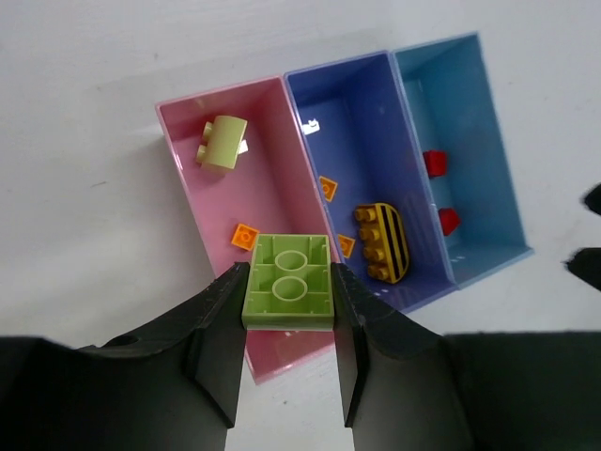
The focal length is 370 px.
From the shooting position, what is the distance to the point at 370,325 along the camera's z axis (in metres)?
0.083

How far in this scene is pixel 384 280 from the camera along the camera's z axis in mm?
291

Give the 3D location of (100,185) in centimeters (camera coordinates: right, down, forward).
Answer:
(-13.8, -3.1, 24.8)

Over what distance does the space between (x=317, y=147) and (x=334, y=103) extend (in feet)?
0.126

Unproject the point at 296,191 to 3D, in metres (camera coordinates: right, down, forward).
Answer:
(-0.005, -0.027, 0.251)

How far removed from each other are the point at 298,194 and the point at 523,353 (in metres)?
0.220

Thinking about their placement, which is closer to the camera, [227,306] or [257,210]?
[227,306]

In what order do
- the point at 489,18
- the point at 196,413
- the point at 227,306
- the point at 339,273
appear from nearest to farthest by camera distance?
the point at 196,413 < the point at 227,306 < the point at 339,273 < the point at 489,18

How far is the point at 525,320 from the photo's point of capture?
36.9 cm

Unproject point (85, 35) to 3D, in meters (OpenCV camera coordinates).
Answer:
(-0.145, -0.130, 0.242)

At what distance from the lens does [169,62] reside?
0.849 ft

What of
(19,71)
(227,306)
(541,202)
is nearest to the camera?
(227,306)

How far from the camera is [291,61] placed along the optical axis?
0.938 ft

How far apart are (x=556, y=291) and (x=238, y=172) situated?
349 mm

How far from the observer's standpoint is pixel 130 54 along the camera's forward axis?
0.823 ft

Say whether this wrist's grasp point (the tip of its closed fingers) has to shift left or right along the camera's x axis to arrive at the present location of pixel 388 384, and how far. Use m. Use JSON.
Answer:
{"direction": "right", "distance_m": 0.018}

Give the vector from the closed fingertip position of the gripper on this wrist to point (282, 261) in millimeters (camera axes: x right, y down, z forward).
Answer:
(-3, -4, 1)

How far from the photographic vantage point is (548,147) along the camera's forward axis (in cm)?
37.1

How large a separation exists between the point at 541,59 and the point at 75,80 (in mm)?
414

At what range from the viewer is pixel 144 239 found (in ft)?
0.846

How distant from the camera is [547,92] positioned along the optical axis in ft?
1.205

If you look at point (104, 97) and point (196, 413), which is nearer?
point (196, 413)

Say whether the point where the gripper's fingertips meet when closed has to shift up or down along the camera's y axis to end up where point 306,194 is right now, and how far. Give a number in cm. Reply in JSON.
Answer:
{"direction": "up", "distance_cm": 3.9}

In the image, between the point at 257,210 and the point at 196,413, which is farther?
the point at 257,210

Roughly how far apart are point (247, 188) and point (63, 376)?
9.50 inches

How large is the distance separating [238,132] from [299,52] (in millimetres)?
107

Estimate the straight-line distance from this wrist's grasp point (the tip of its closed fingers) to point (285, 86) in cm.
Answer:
11.7
